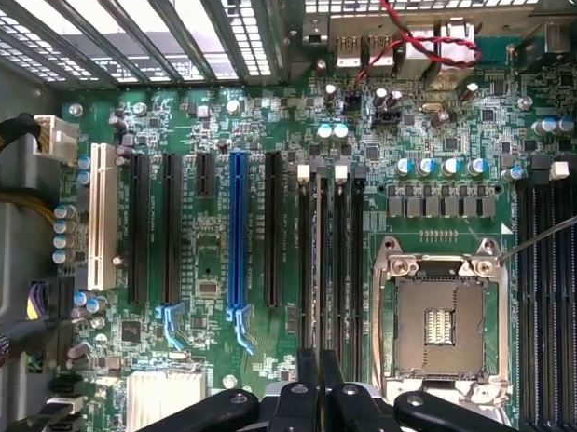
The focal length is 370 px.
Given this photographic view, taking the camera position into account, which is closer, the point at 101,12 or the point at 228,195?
the point at 101,12

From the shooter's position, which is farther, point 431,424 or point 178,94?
point 178,94

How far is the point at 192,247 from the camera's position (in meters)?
0.222

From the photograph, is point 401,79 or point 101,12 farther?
point 401,79

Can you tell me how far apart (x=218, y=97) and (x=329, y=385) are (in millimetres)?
180

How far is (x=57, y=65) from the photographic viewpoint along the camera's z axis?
0.651 ft

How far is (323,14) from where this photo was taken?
0.186 meters

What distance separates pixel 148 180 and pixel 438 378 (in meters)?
0.207

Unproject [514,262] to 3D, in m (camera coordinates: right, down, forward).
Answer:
(0.129, 0.026, 0.209)

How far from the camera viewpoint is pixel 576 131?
0.688ft

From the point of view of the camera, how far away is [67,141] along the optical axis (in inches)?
8.56

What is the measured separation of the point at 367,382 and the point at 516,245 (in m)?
0.116

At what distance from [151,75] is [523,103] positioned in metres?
0.217

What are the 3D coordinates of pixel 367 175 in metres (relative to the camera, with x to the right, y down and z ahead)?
(0.047, -0.024, 0.217)

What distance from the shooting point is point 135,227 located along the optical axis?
217 millimetres

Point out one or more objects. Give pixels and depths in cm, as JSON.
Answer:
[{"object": "ram", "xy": [318, 255], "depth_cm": 21.4}, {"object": "CPU socket", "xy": [442, 321], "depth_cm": 20.9}, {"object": "motherboard", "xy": [269, 115], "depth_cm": 22.3}]

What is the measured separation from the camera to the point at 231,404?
88 millimetres

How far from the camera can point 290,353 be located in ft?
0.705
